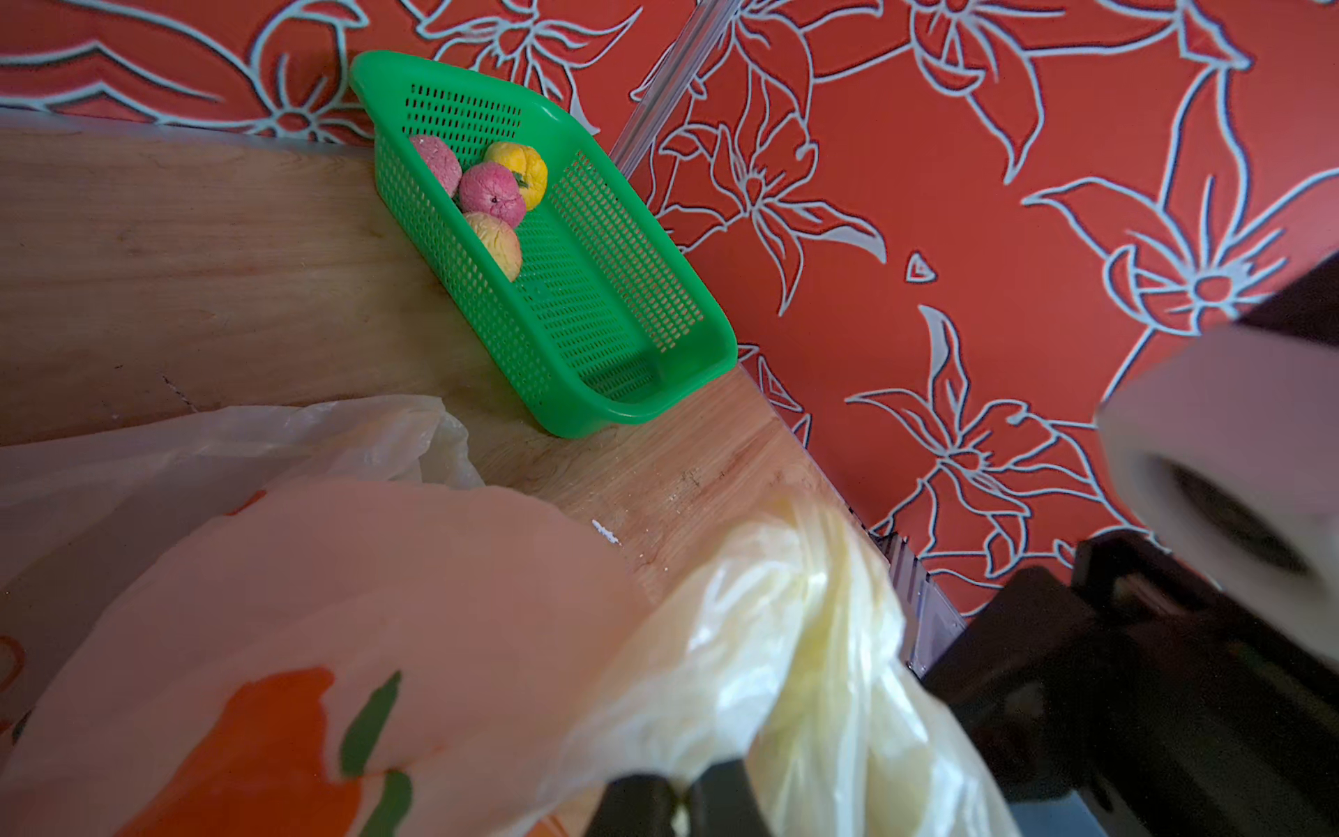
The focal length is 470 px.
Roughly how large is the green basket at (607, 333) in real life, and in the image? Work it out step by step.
True size ≈ 36.9 cm
Edges: (409, 55), (663, 412)
Size in pixels = √((663 - 409)² + (412 - 55)²) = 438 px
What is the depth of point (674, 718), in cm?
6.8
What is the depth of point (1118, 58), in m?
0.480
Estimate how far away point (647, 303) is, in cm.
56.6
